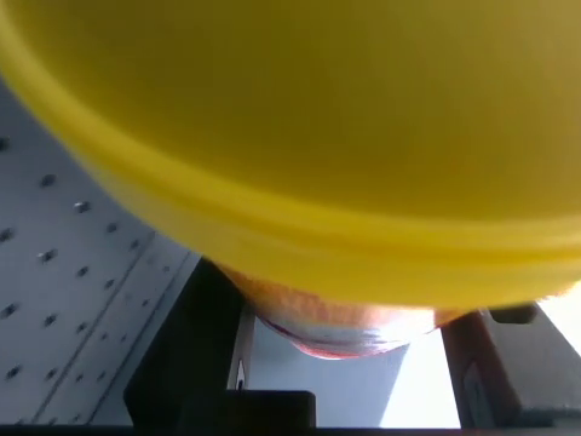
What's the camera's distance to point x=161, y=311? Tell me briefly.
Roughly 27.6cm.
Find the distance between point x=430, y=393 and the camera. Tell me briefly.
I'd say 23.7cm.
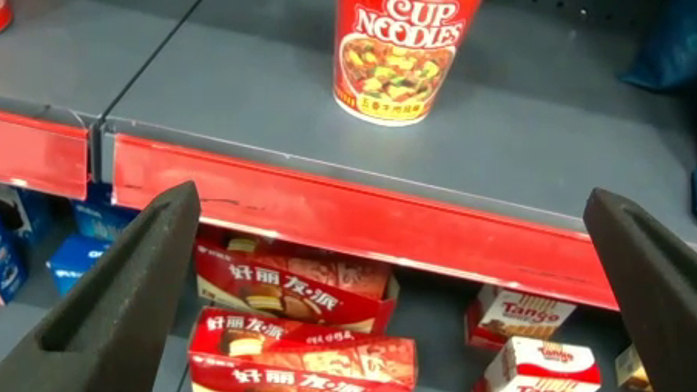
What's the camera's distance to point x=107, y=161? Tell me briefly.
Roughly 28.2cm.
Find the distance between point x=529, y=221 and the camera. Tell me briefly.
I'd say 27.8cm.
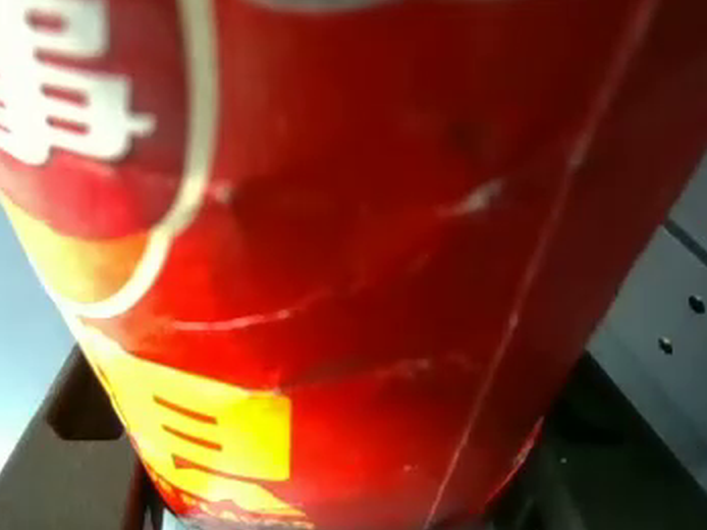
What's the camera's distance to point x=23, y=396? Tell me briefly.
Roughly 24.1cm.
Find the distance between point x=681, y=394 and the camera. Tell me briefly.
I'd say 23.0cm.
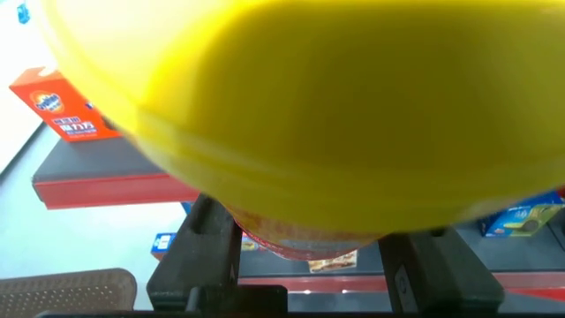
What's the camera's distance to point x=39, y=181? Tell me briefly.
Roughly 36.5cm.
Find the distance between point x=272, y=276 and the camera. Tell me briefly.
I'd say 65.3cm.
